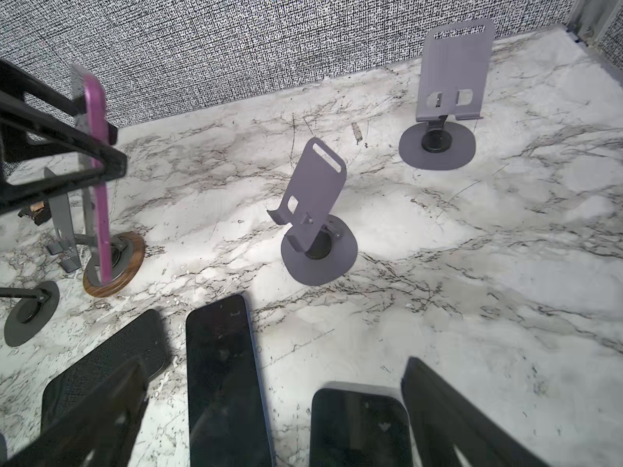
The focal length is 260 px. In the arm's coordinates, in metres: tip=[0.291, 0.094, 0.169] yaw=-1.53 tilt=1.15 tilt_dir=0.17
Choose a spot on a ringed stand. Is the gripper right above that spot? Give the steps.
Ringed stand: at (127, 270)
Where the gripper would land: (330, 415)
Offset right in the image ≈ -0.256 m
Offset up in the image ≈ 0.156 m
Image right, in the arm's axes = (cos(yaw), sin(yaw)) = (cos(-1.53), sin(-1.53)) = (0.041, -0.999)
Image up, in the arm's axes = (-sin(yaw), cos(yaw)) = (0.999, 0.041)
Move = offset right × image right + offset up × image up = -0.256 × (0.041, -0.999) + 0.156 × (0.999, 0.041) = (0.145, 0.262) m
New position = tip + move = (0.291, 0.094) + (0.145, 0.262) = (0.436, 0.356) m
Length of the move = √(0.145² + 0.262²) = 0.299 m
Lined up (within 0.02 m)? 0.299 ≥ 0.02, so no
